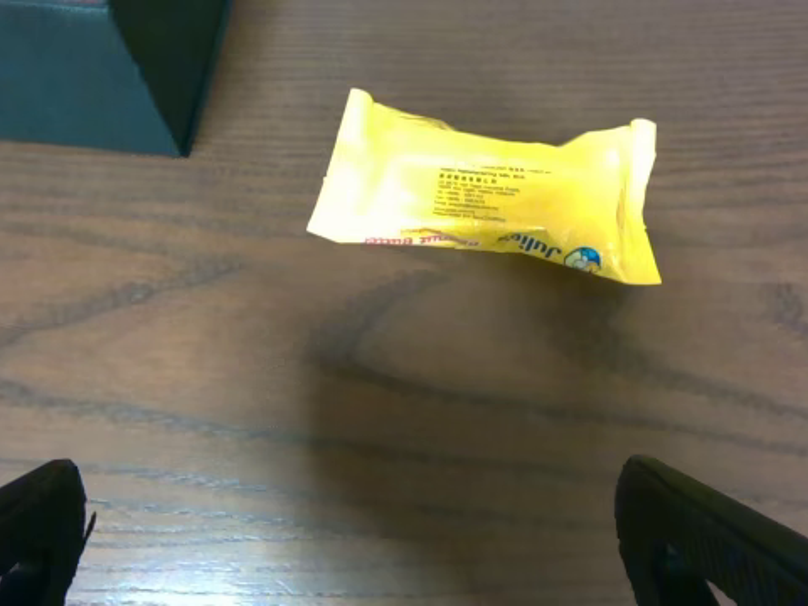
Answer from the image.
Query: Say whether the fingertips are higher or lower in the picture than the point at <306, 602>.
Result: Higher.
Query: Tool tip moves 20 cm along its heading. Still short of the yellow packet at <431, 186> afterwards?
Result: No.
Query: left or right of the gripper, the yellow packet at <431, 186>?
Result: Right.
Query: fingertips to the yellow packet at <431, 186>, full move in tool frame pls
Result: 3.3 cm right, then 2.6 cm up, then 13.1 cm forward.
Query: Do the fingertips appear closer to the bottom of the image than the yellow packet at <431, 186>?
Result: Yes.
